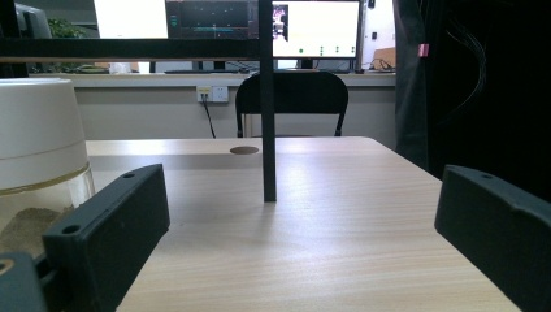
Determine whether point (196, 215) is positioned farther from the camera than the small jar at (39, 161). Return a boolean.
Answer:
True
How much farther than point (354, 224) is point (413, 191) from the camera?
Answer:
6.6 centimetres more distance.
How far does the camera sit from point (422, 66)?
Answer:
Around 121.2 centimetres.
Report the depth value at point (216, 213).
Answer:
Looks like 24.1 centimetres.
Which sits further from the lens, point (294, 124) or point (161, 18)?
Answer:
The more distant is point (161, 18).
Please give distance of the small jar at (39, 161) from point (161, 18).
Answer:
Close to 388.4 centimetres.
